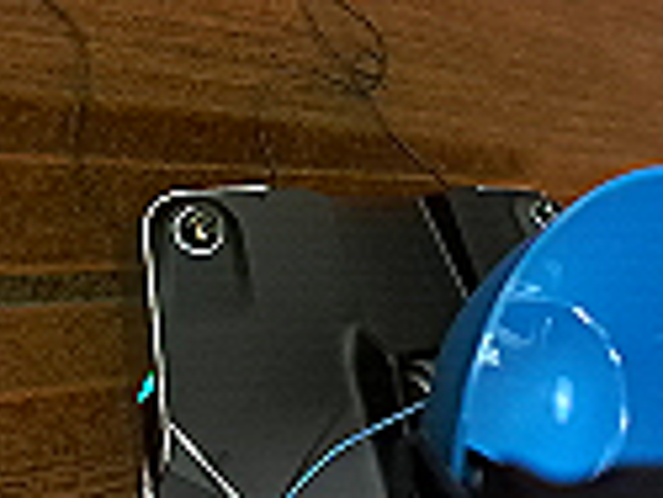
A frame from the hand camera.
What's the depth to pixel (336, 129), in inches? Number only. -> 39.5
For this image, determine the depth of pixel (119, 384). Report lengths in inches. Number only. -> 27.8
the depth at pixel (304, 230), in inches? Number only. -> 22.0
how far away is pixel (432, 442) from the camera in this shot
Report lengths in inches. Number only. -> 6.1
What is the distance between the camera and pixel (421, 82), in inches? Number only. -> 45.4
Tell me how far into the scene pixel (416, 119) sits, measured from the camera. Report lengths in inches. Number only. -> 43.7
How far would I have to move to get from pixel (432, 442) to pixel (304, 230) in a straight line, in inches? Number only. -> 16.4
